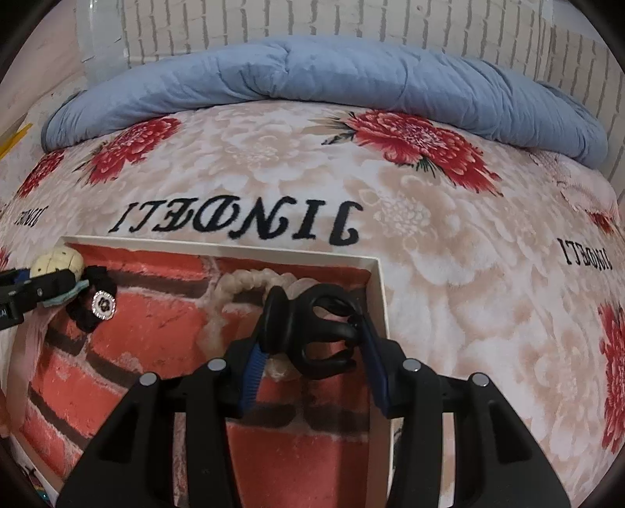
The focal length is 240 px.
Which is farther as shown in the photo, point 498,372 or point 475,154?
point 475,154

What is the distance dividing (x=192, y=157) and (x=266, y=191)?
15.0 centimetres

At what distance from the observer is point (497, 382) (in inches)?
4.70

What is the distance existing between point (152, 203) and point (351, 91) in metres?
0.401

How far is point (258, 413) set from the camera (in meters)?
0.119

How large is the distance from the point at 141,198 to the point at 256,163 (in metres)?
0.153

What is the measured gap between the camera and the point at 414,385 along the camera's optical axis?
6.4 centimetres

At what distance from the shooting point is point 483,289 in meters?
0.165

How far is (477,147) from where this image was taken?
358mm

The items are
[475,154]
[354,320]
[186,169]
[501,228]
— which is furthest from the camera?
[475,154]

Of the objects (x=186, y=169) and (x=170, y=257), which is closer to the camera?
(x=170, y=257)

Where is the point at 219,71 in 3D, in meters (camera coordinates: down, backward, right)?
(-0.392, -0.370, -0.199)

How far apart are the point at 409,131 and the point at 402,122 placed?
4.6 centimetres

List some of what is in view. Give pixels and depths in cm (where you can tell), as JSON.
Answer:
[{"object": "black scrunchie", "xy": [91, 304]}, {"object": "beige scrunchie", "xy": [242, 283], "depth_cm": 15.1}]

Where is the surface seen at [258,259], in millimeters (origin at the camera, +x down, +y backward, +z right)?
(2, -160, -37)

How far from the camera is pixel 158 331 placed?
143 mm

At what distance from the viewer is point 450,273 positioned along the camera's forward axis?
6.99 inches

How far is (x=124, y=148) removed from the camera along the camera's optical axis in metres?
0.332
